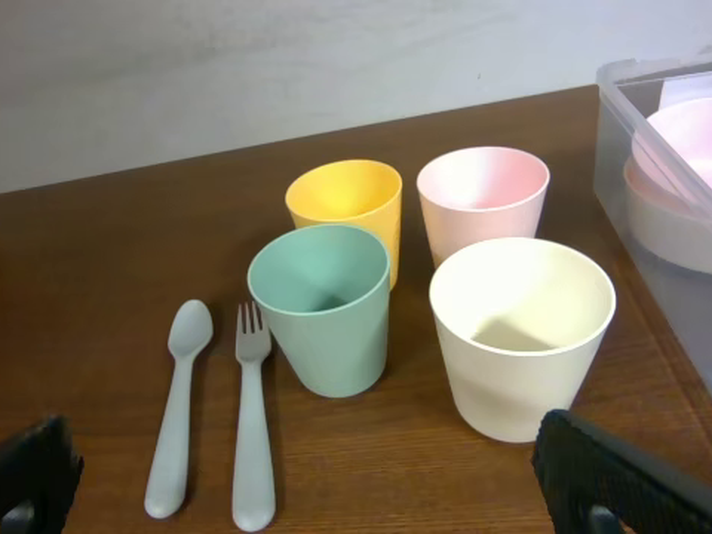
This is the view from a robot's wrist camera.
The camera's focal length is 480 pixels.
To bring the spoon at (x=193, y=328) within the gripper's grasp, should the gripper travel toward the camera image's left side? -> yes
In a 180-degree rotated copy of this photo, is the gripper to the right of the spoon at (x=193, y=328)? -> no
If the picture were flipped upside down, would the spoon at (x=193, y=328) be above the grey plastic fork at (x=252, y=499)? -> no
